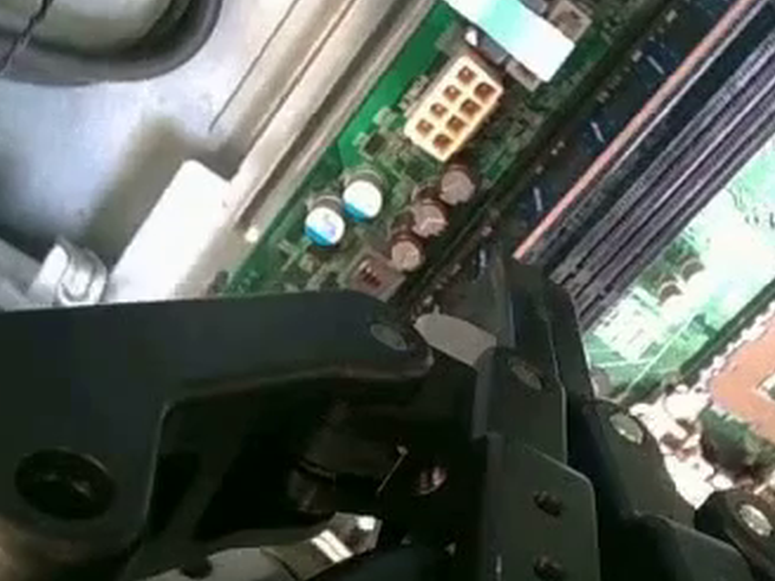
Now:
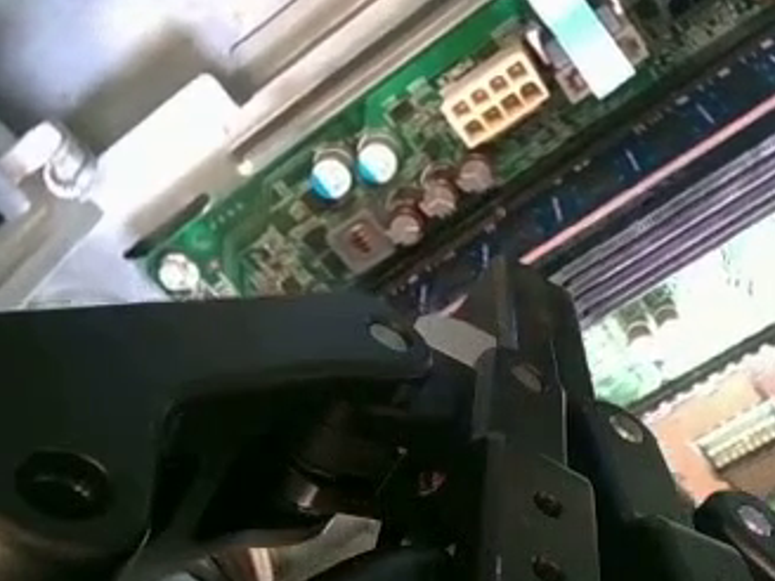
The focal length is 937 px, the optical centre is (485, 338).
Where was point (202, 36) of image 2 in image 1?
[181, 125]
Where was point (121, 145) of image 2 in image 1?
[133, 246]
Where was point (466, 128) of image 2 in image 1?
[435, 144]
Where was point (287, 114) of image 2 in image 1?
[275, 175]
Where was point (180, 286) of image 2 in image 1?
hidden
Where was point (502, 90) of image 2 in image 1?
[457, 98]
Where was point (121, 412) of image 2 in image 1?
on the gripper
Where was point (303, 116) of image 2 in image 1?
[291, 173]
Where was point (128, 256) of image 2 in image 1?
hidden
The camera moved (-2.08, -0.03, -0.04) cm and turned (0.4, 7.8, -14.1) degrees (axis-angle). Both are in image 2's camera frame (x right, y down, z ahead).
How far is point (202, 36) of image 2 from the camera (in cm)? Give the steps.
In image 1: (181, 125)
Lens distortion: small
Without the rotation = (181, 125) rotated by (-0.4, -7.8, 14.1) degrees = (100, 34)
Disparity in x = 100 − 202 = -102 px
Pixels from centre = 100 − 485 = -385 px
Depth = (focal length × move right − pixels from centre × move ahead) / disparity = (937 × (-2.08) − (-385) × (-0.04)) / (-102) = (-1948.96 − 15.4) / (-102) = -1964.36 / (-102) = 19.3 cm
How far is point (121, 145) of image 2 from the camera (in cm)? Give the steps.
In image 1: (133, 246)
Lens distortion: small
Without the rotation = (133, 246) rotated by (-0.4, -7.8, 14.1) degrees = (16, 143)
Disparity in x = 16 − 121 = -105 px
Pixels from centre = 16 − 485 = -469 px
Depth = (focal length × move right − pixels from centre × move ahead) / disparity = (937 × (-2.08) − (-469) × (-0.04)) / (-105) = (-1948.96 − 18.76) / (-105) = -1967.72 / (-105) = 18.7 cm
